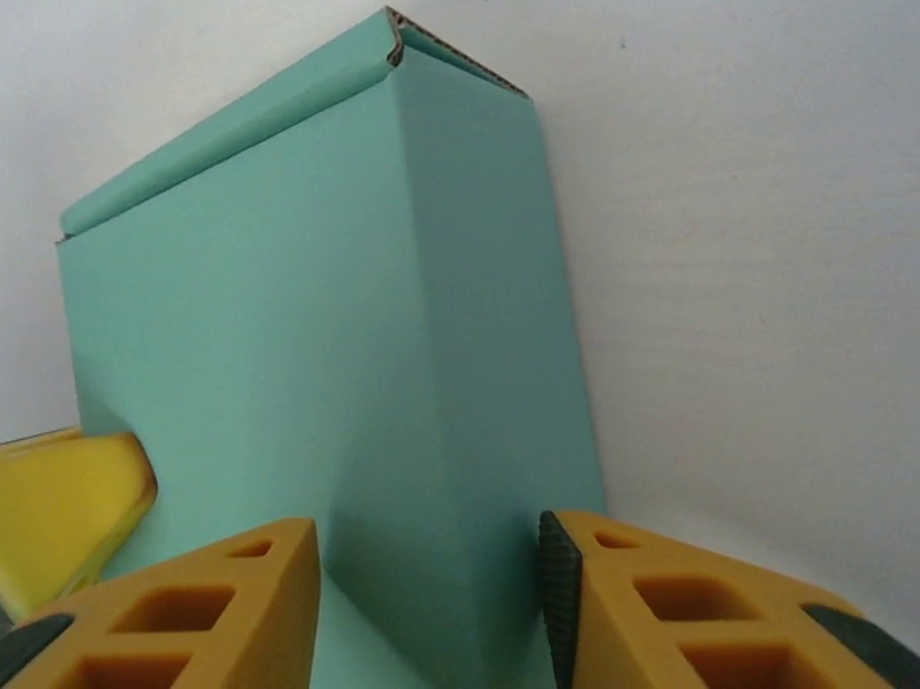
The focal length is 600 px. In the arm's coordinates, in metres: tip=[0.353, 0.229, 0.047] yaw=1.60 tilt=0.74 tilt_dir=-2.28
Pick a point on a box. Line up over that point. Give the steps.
Box: at (317, 295)
Where the gripper would land: (440, 548)
Gap right in the picture ≈ -0.013 m
Gap up in the picture ≈ 0.040 m
Picture right, in the arm's axes = (cos(yaw), sin(yaw)) = (cos(1.60), sin(1.60)) = (-0.029, 1.000)
Picture up, in the arm's axes = (-sin(yaw), cos(yaw)) = (-1.000, -0.029)
Move = gap right × picture right + gap up × picture up = -0.013 × (-0.029, 1.000) + 0.040 × (-1.000, -0.029) = (-0.040, -0.014) m
New position = tip + move = (0.353, 0.229) + (-0.040, -0.014) = (0.313, 0.215) m
Distance to move = √((-0.040)² + (-0.014)²) = 0.042 m
Lined up before moving (within 0.02 m)? 0.042 ≥ 0.02, so no
